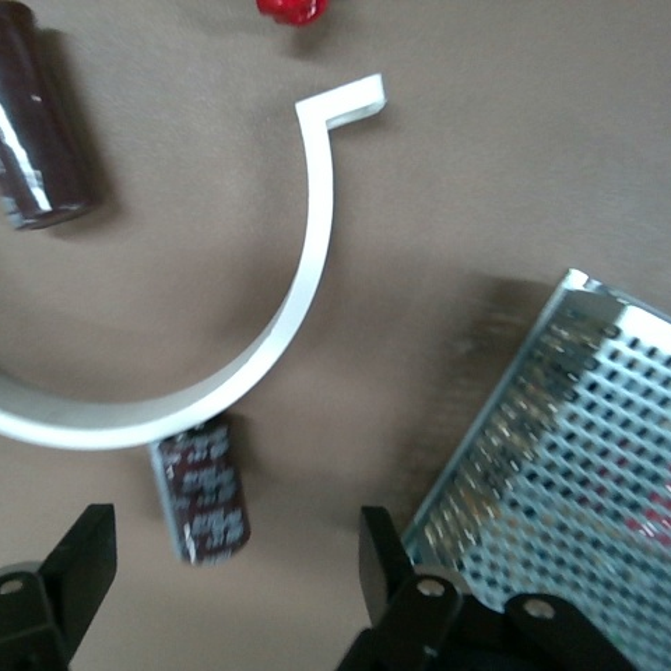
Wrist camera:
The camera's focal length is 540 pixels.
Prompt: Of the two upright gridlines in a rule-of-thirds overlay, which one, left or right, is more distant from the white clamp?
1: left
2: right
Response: 2

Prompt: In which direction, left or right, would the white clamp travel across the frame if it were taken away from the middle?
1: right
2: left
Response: 2

